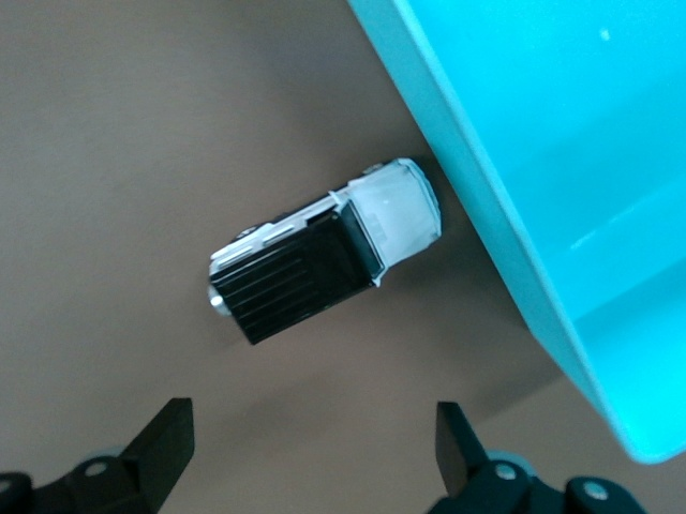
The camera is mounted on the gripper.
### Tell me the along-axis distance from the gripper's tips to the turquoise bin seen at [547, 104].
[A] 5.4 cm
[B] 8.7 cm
[B] 8.7 cm

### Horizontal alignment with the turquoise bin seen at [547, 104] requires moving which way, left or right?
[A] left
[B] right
[B] right

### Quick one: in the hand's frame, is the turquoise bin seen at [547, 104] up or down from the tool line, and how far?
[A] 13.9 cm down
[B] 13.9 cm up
[B] 13.9 cm up

